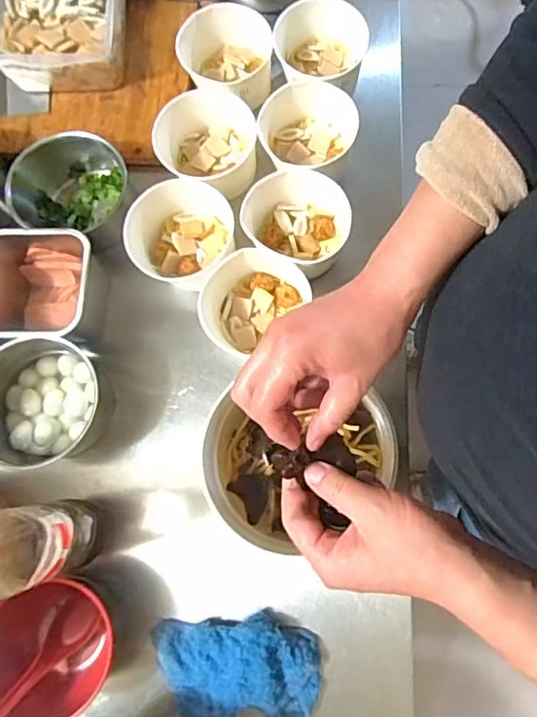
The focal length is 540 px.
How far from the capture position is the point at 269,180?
0.62m

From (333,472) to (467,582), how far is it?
4.50 inches

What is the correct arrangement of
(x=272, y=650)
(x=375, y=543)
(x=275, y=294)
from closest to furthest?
(x=375, y=543) < (x=272, y=650) < (x=275, y=294)

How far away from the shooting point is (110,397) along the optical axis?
0.67 m

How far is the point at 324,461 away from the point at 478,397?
14.6cm

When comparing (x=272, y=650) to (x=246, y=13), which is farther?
(x=246, y=13)

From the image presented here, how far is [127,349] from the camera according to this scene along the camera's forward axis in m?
0.74

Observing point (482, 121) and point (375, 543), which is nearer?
point (482, 121)

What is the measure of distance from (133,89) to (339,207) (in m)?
0.33

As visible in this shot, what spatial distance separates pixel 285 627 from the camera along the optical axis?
0.61m

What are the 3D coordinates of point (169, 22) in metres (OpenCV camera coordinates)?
(-0.133, -0.469, 0.733)

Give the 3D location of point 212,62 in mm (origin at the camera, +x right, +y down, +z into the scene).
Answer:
(-73, -406, 718)

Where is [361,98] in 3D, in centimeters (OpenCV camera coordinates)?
(13.2, -36.8, 71.8)

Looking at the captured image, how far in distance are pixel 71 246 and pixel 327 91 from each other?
13.97 inches

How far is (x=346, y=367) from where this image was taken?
0.37m

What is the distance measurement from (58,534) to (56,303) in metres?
0.28

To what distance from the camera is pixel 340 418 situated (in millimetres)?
393

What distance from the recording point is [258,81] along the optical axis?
663mm

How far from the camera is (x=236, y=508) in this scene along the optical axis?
51.7 cm

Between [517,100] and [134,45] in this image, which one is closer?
[517,100]

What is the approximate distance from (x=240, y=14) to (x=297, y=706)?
0.79 metres

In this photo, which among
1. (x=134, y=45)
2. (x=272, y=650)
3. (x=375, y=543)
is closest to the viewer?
(x=375, y=543)

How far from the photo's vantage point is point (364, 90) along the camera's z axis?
0.71 meters
